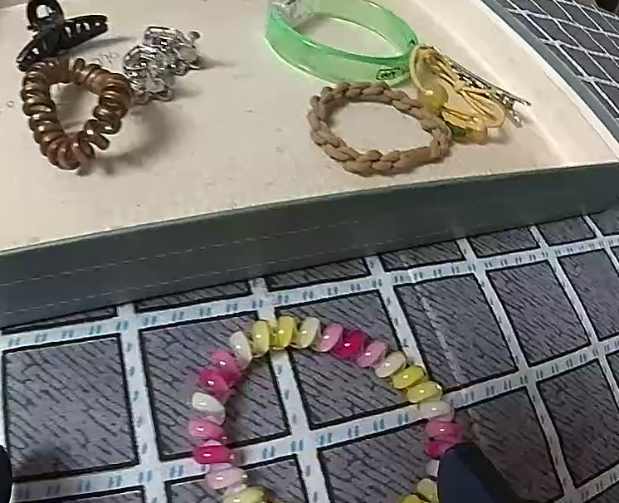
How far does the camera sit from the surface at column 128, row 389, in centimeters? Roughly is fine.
about 12 centimeters

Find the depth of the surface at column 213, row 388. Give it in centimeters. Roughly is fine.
about 12 centimeters

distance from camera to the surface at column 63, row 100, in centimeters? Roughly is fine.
about 18 centimeters

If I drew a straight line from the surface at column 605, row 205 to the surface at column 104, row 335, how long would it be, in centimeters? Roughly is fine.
about 22 centimeters

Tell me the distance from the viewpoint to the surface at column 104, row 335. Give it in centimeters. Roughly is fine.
about 13 centimeters

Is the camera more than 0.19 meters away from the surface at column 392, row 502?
no

